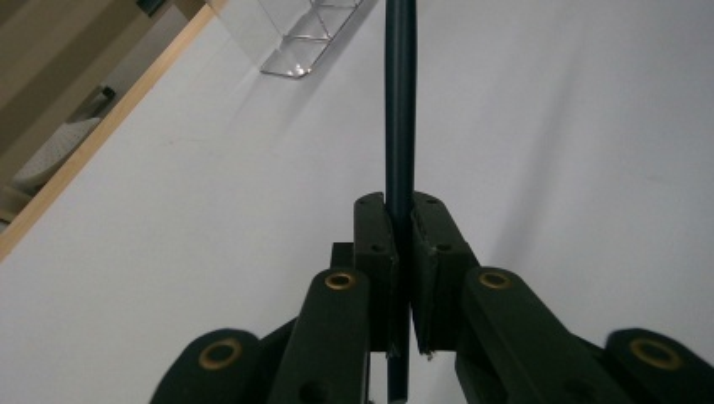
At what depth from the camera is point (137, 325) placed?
0.230m

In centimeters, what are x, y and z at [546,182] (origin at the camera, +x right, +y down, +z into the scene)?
(9.2, -0.9, 17.7)

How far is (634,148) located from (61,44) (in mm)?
1503

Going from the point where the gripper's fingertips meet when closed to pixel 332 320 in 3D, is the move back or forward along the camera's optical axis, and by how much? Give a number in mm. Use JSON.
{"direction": "back", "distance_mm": 55}

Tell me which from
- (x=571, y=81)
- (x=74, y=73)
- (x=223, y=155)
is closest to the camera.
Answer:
(x=571, y=81)

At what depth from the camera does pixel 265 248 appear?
8.74 inches

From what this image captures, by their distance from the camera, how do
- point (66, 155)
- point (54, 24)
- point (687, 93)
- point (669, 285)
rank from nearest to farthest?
point (669, 285)
point (687, 93)
point (54, 24)
point (66, 155)

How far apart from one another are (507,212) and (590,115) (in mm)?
68

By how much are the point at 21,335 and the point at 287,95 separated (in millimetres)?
267

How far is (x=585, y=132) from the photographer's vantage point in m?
0.182

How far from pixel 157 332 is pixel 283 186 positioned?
11.8 cm

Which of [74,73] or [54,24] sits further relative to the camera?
[74,73]

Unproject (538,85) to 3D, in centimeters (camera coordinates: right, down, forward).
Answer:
(10.2, -6.6, 20.6)

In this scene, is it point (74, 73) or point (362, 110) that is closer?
point (362, 110)

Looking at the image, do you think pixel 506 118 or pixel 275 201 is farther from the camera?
pixel 275 201

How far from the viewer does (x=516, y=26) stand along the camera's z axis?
9.22 inches

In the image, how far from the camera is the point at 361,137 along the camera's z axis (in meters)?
0.237

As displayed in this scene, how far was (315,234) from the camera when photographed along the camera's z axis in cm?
21.3

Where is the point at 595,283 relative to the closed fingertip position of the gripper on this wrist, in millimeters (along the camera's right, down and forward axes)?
(87, 26, 35)

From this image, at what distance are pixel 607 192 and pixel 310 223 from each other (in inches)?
5.97

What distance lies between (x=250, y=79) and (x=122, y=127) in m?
0.155

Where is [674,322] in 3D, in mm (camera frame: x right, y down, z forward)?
(116, 44, 133)

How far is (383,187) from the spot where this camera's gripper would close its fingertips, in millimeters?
99

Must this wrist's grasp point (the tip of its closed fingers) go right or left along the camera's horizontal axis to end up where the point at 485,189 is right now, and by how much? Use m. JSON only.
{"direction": "right", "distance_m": 0.056}

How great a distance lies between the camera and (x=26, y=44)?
106.8 cm

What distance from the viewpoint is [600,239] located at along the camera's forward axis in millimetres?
155

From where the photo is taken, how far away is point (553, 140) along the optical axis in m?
0.186
